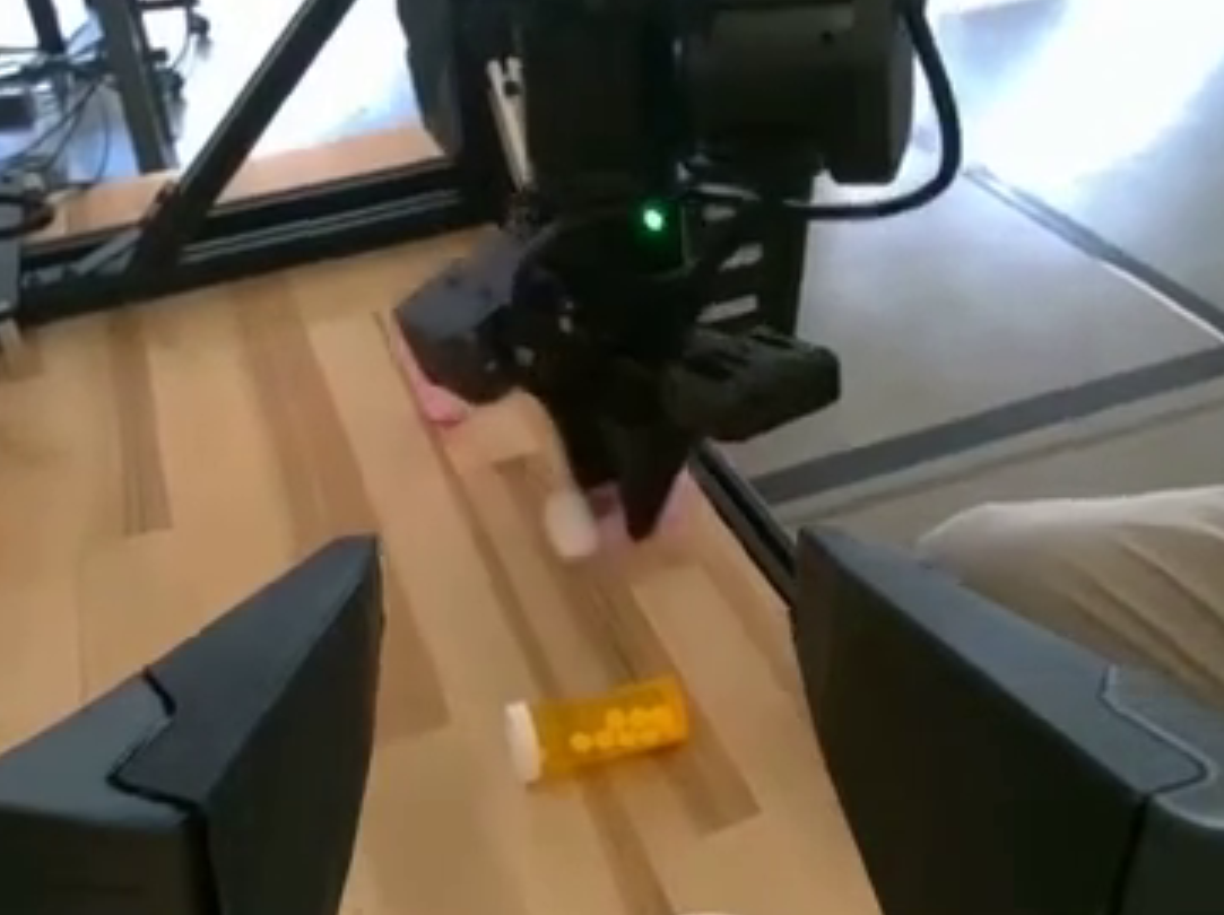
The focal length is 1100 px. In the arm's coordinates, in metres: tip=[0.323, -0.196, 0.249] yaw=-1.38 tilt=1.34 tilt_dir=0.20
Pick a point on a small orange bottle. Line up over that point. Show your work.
Small orange bottle: at (581, 733)
Where the gripper would land: below the picture
Gap right in the picture ~ 0.011 m
Gap up in the picture ~ 0.175 m
Picture right, in the arm's axes = (cos(yaw), sin(yaw)) = (cos(-1.38), sin(-1.38)) = (0.190, -0.982)
Picture up, in the arm's axes = (-sin(yaw), cos(yaw)) = (0.982, 0.190)
Move = gap right * picture right + gap up * picture up = 0.011 * (0.190, -0.982) + 0.175 * (0.982, 0.190) = (0.174, 0.022) m
New position = tip + move = (0.323, -0.196) + (0.174, 0.022) = (0.497, -0.174) m
Distance to move = sqrt(0.174**2 + 0.022**2) = 0.175 m
Lined up already (within 0.02 m)? 0.175 >= 0.02, so no
